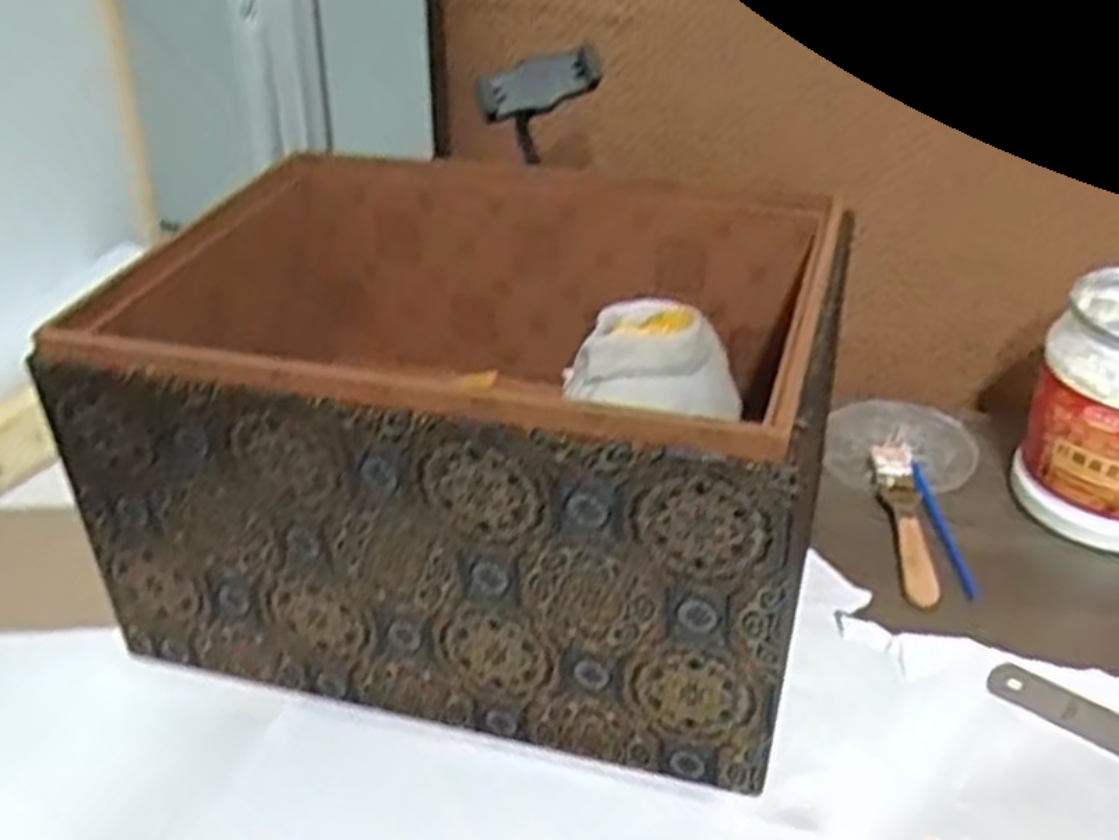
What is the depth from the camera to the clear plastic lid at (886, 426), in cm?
73.1
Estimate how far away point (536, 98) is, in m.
0.661
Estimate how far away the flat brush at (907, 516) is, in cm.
67.7
